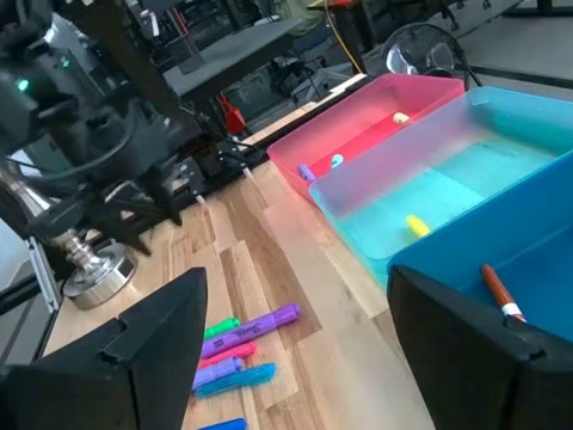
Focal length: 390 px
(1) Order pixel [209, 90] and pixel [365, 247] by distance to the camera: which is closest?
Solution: Pixel [365, 247].
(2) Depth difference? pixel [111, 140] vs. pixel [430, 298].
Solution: Around 0.268 m.
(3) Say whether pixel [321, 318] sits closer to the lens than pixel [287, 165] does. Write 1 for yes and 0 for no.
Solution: 1
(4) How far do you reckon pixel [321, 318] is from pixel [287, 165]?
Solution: Around 0.336 m.
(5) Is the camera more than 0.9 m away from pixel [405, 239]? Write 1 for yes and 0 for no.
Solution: 0
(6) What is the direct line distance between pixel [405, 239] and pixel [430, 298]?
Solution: Around 0.363 m.
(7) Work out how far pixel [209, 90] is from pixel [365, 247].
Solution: Around 0.805 m.
